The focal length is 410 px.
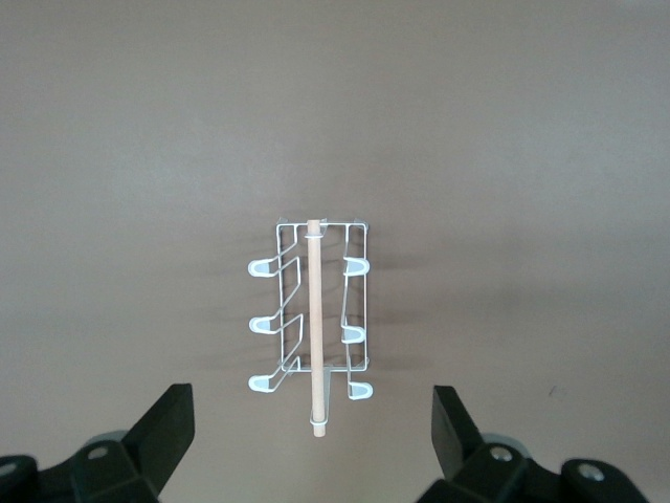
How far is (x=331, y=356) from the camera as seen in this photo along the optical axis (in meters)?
0.635

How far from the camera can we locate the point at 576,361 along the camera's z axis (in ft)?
2.068

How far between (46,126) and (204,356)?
0.416 meters

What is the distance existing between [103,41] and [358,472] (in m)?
0.763

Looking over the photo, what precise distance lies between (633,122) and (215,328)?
693 millimetres

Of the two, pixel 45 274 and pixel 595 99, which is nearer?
pixel 595 99

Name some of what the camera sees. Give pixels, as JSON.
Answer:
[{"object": "holder", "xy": [310, 324]}]

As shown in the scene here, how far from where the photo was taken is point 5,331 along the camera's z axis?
63.6 centimetres

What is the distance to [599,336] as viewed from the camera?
62.5 centimetres

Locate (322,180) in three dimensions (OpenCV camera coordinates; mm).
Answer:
(-23, -111, 599)

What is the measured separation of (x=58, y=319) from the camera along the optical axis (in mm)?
633

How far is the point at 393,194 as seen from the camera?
0.600m

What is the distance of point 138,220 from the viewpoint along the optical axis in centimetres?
61.0

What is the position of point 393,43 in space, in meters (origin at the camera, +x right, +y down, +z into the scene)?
(0.078, -0.301, 0.571)

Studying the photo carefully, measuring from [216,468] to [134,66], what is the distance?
63.7 cm

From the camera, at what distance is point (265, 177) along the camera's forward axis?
599mm

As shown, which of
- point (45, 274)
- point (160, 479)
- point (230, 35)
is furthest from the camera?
point (45, 274)

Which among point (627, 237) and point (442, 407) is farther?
point (627, 237)
